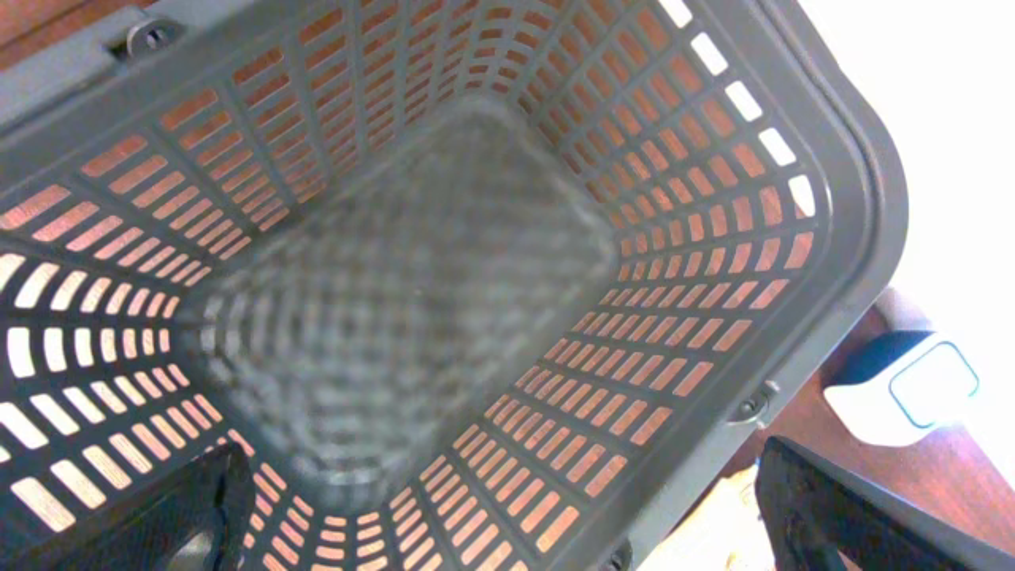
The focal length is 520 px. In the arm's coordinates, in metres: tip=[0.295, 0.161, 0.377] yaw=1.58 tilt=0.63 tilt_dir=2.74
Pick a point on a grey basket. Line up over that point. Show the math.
Grey basket: at (460, 248)
Spot straight below the gripper: (388, 371)
Gap right in the image ≈ 0.059 m
Gap up in the image ≈ 0.111 m
Image right, in the arm's axes = (cos(yaw), sin(yaw)) = (cos(1.58), sin(1.58)) = (-0.009, 1.000)
Image up, in the arm's axes = (-sin(yaw), cos(yaw)) = (-1.000, -0.009)
Move = gap right · image right + gap up · image up = 0.059 · (-0.009, 1.000) + 0.111 · (-1.000, -0.009) = (-0.112, 0.058) m
New position = tip + move = (0.295, 0.161) + (-0.112, 0.058) = (0.183, 0.219) m
Distance to move = √((-0.112)² + 0.058²) = 0.126 m
Lined up already (within 0.02 m)? 0.126 ≥ 0.02, so no
